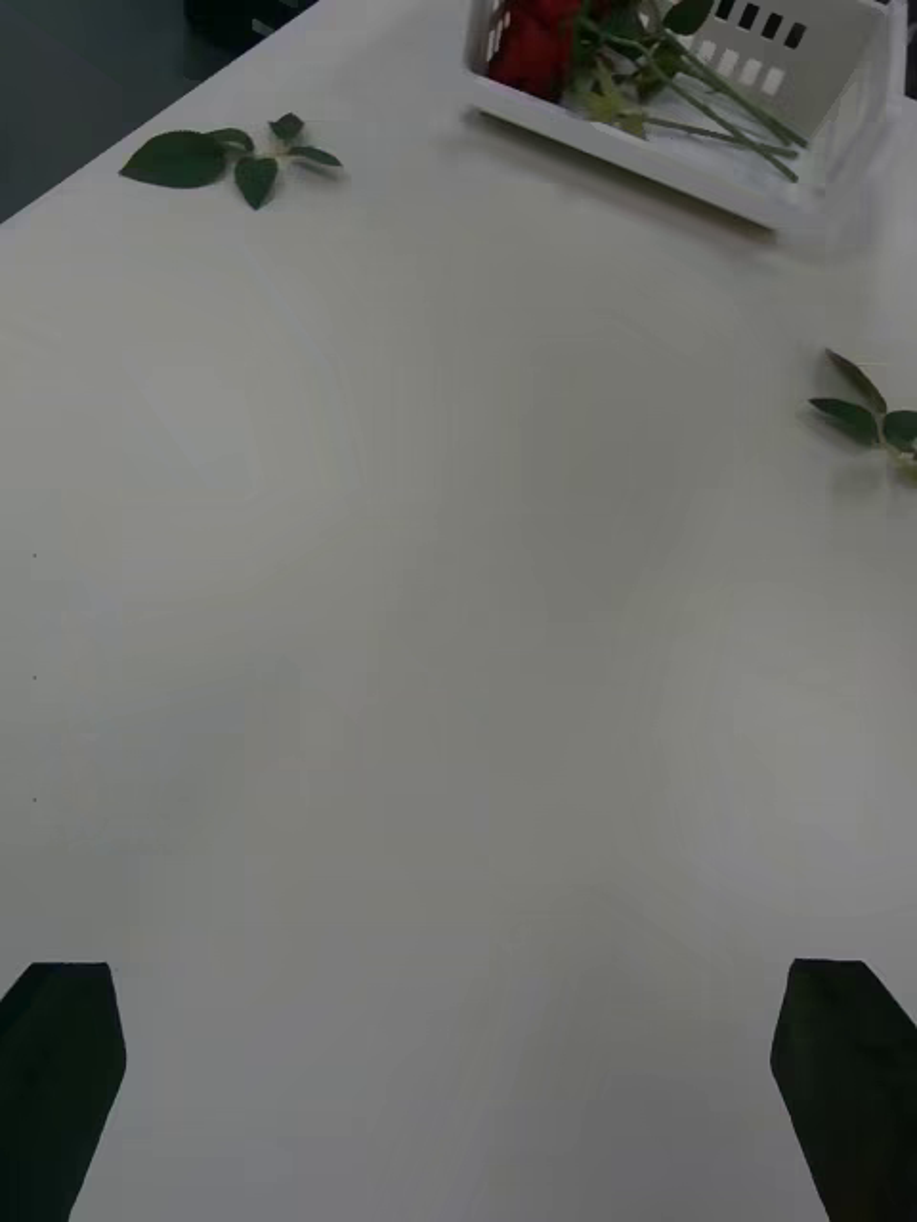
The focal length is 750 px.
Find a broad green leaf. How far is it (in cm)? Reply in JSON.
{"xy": [172, 159], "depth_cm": 54.8}
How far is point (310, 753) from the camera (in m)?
0.354
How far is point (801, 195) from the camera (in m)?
0.696
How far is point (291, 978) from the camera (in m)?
0.306
